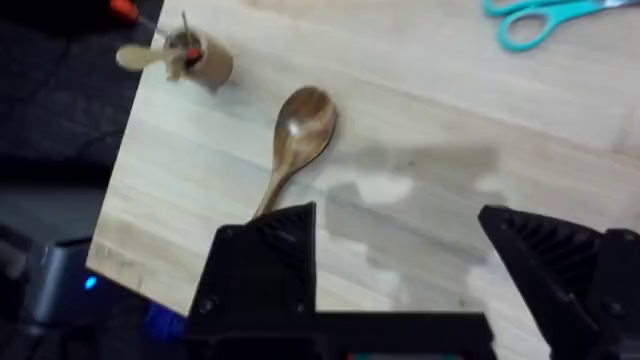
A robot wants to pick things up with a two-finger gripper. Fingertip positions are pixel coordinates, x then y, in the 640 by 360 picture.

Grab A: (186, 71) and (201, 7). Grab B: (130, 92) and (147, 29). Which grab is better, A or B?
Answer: B

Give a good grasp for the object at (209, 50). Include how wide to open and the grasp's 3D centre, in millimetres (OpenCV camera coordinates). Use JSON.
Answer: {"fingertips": [[149, 93], [163, 25]], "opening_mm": 76, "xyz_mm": [-178, -137, 404]}

